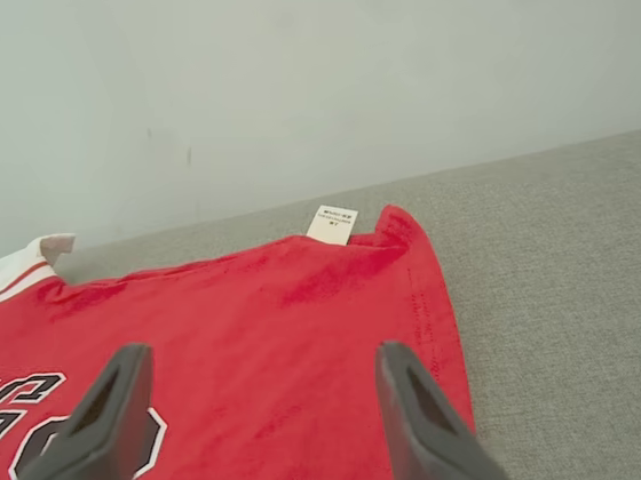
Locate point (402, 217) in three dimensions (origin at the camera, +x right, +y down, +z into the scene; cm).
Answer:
(4.5, -1.2, 32.0)

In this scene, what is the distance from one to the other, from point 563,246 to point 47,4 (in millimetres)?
489

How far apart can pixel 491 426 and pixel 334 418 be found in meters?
0.06

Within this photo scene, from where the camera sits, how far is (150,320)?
1.071 feet

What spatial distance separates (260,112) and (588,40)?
0.31m

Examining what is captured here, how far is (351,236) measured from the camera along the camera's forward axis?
347 millimetres

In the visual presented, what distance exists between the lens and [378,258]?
313mm

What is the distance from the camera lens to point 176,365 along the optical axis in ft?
0.94

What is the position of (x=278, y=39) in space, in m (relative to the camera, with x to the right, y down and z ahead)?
(-0.039, -0.184, 0.540)

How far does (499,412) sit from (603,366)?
49mm

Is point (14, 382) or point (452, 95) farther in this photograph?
point (452, 95)

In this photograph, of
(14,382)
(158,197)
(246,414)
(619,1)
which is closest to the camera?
(246,414)

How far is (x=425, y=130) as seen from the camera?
582 millimetres

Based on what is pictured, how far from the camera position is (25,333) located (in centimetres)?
34.0

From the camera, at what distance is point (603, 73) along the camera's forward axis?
552 millimetres

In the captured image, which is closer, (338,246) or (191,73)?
(338,246)

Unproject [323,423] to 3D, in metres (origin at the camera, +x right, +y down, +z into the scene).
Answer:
(0.001, 0.079, 0.235)

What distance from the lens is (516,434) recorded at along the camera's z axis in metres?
0.22

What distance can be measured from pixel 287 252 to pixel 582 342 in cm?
16.5

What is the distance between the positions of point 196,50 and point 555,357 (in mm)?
436

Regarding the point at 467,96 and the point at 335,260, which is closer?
the point at 335,260

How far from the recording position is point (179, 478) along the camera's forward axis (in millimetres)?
227

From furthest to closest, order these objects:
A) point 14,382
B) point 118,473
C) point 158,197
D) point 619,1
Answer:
point 158,197 > point 619,1 > point 14,382 > point 118,473
